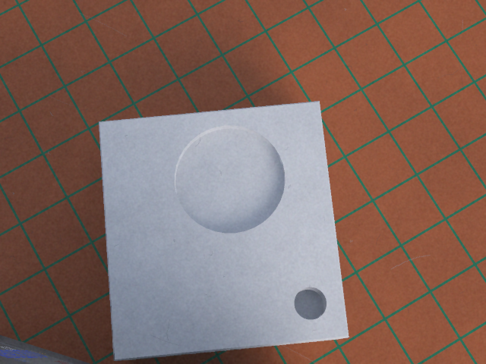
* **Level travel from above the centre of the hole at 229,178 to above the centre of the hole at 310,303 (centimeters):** 5.4 centimeters
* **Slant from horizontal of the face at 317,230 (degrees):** 0 deg
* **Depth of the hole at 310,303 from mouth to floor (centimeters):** 1.1 centimeters
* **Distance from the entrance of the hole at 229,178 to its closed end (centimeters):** 0.4 centimeters
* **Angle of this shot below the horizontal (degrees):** 78 deg
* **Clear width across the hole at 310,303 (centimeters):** 1.2 centimeters
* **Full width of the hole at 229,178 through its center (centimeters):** 4.1 centimeters
